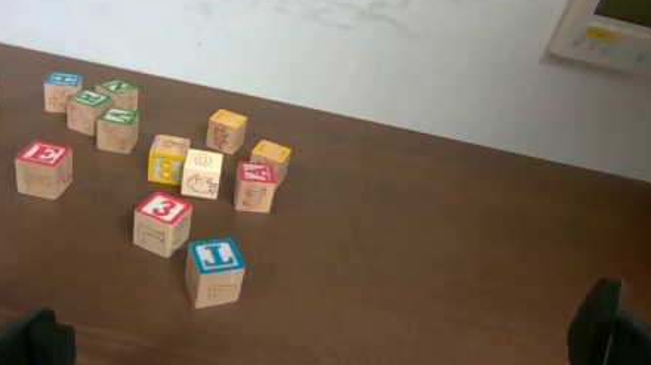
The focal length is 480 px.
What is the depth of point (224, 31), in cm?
58.2
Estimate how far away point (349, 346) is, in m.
0.310
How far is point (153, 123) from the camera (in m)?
0.504
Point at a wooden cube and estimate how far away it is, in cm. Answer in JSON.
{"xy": [43, 161], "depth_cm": 35.3}
